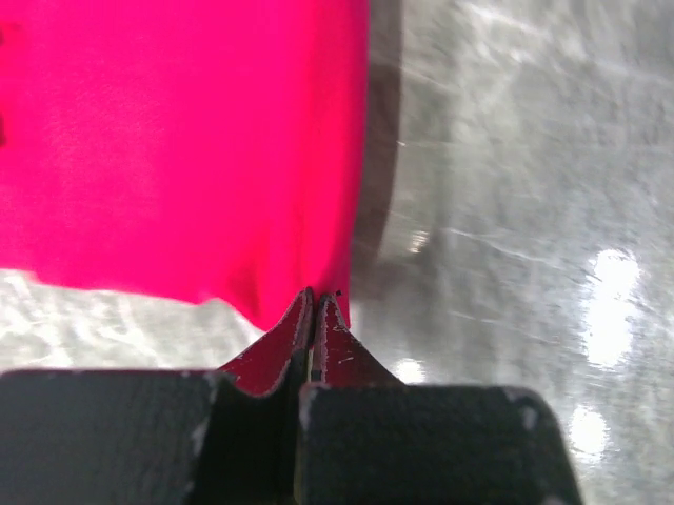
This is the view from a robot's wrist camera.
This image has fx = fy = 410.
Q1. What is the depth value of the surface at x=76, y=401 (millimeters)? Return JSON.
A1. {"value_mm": 33}

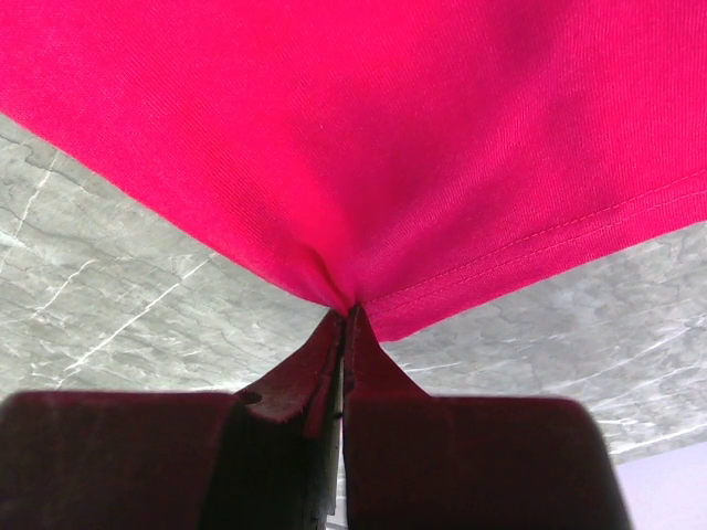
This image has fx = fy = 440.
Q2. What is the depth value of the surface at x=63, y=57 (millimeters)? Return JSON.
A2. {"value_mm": 83}

